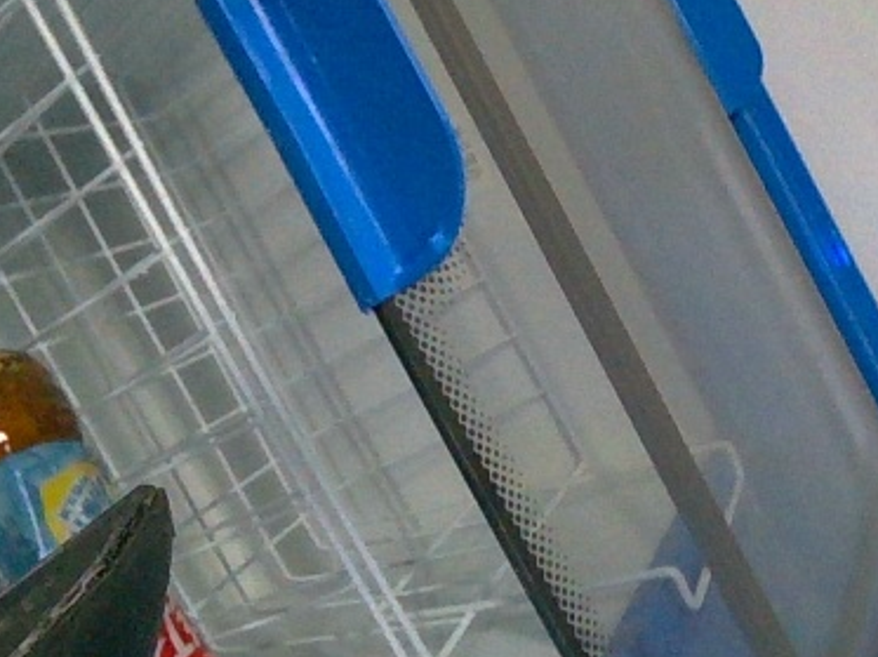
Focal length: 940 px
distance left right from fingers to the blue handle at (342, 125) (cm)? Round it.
4 cm left
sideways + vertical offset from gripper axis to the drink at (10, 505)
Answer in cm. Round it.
19 cm left, 18 cm down
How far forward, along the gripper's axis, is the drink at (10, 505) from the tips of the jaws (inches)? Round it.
about 8 in
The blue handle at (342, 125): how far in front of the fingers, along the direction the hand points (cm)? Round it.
about 12 cm
